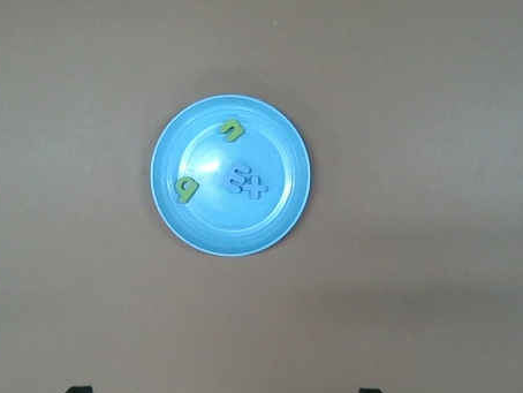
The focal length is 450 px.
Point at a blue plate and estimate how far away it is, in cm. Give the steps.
Position in the image: (176, 211)
Endpoints: (150, 175), (311, 175)
Size in pixels = 311 − 150 = 161 px
True size ≈ 20.1 cm
Depth = focal length × true size ÷ size in pixels = 450 × 20.1 ÷ 161 = 56.2 cm
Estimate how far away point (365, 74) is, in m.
0.56
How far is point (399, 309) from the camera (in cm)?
59.6
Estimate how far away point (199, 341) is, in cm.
60.6
